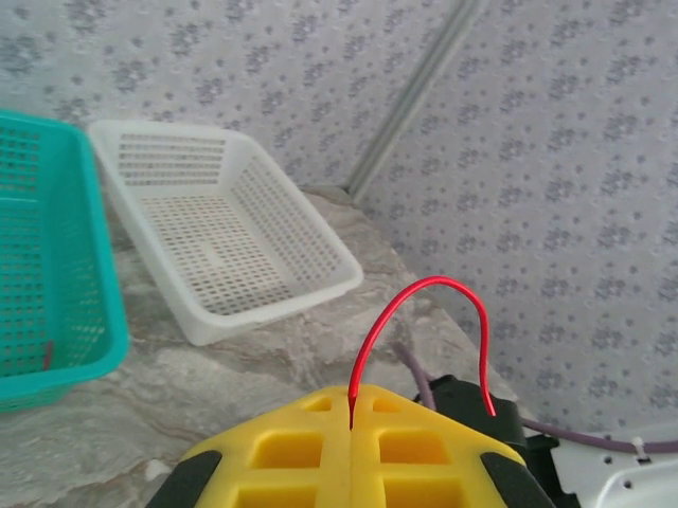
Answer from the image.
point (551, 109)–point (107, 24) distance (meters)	0.676
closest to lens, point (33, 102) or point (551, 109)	point (33, 102)
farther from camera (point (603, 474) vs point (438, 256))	point (438, 256)
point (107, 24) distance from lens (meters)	0.482
